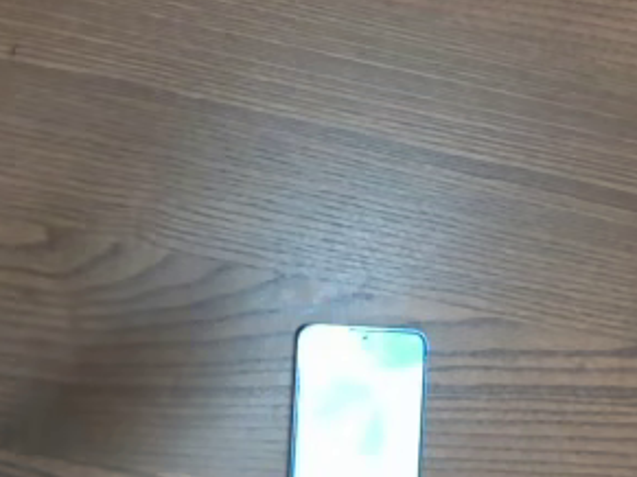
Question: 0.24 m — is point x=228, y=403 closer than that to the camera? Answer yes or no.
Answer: No

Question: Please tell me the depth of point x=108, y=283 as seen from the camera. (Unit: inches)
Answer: Approximately 15.3 in.

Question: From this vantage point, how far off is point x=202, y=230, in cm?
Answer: It's 40.0 cm away.

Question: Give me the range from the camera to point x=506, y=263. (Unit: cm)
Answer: It's 43.3 cm away.

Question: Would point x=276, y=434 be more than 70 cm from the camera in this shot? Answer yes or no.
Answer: No

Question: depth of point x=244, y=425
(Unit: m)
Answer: Point x=244, y=425 sits about 0.396 m away.

